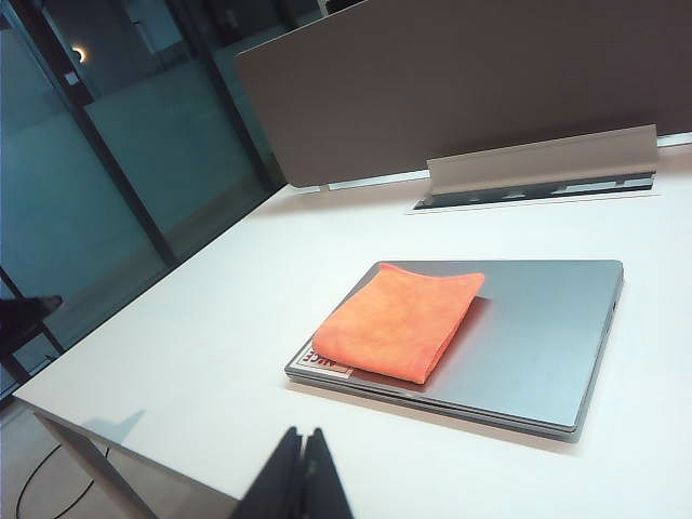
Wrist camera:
- which one is more distant the spot at pixel (501, 409) or the rag located at (402, 320)
- the rag located at (402, 320)
- So how far away from us is the lid located at (530, 335) in this picture? No need to be exact. Spell it out.
- forty-eight centimetres
- The spot at pixel (172, 100) and the spot at pixel (196, 356): which of them is farther from the lens?
- the spot at pixel (172, 100)
- How long would a straight line from the lid located at (530, 335) to the rag located at (402, 320) be? No need to be exact. Spell it out.
- thirteen centimetres
- Please report how much more distance separates the camera from the spot at pixel (227, 372) than from the spot at pixel (471, 355). No need to be exact. Spell it out.
- seventeen centimetres
- How far is the spot at pixel (301, 238) from me, looking through this camera? No need to be exact. Spell it out.
- ninety-eight centimetres
- Please compute the straight-line distance between the spot at pixel (471, 355) and the spot at pixel (301, 238). No need to be exact. Spell it out.
- fifty-six centimetres
- Determine the distance from the spot at pixel (196, 356) to the spot at pixel (501, 409). No need to be exact. Spell it out.
- forty-seven centimetres
